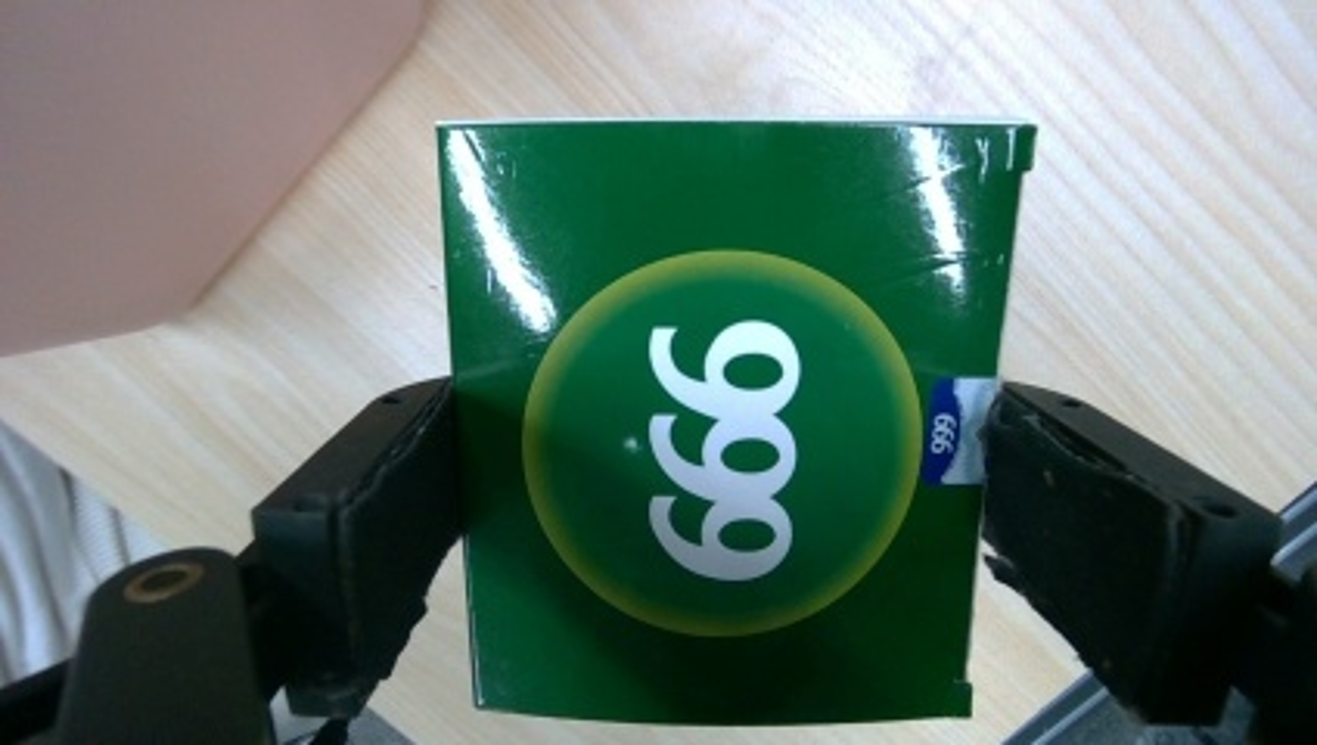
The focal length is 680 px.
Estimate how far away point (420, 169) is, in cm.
21.1
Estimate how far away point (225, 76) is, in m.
0.144
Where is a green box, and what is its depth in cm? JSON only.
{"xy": [722, 234], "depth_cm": 8.4}
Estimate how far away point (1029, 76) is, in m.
0.206
